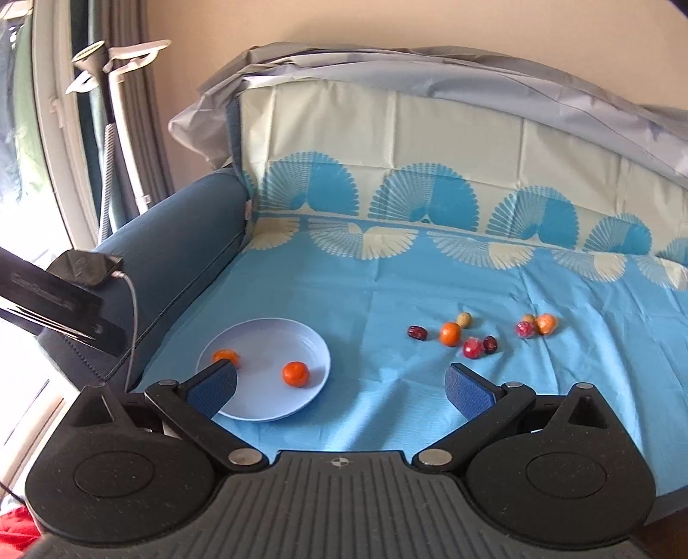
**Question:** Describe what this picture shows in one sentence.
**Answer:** An open black two-fingered gripper faces a fabric-covered surface holding a pale plate with two orange fruits on it, with more small orange, red, dark and tan fruit-like items scattered to the right.

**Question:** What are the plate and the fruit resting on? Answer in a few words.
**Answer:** A blue patterned cloth

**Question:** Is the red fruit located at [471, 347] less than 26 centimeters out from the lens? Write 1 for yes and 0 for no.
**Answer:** 0

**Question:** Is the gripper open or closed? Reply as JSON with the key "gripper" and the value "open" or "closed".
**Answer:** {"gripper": "open"}

